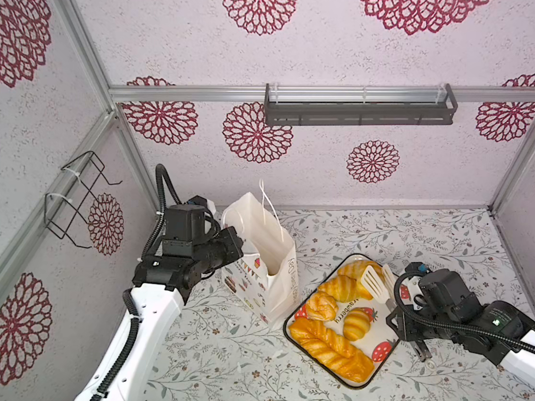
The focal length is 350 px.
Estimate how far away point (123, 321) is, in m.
0.477
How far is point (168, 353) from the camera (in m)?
0.912
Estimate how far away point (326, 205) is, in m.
1.281
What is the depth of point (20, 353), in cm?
69.1
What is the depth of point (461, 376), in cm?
87.5
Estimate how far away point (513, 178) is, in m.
1.161
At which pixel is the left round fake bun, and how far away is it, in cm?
(322, 306), 95.1 cm
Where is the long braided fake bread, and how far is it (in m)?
(333, 351), 0.880 m
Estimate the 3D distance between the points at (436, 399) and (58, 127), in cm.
106.4
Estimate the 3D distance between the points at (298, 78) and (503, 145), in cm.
66.5
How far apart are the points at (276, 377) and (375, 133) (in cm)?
74.2
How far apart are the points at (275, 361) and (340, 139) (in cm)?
66.8
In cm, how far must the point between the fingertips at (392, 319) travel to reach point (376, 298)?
5.6
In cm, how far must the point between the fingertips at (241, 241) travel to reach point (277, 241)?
12.9
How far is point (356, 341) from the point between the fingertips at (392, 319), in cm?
18.9
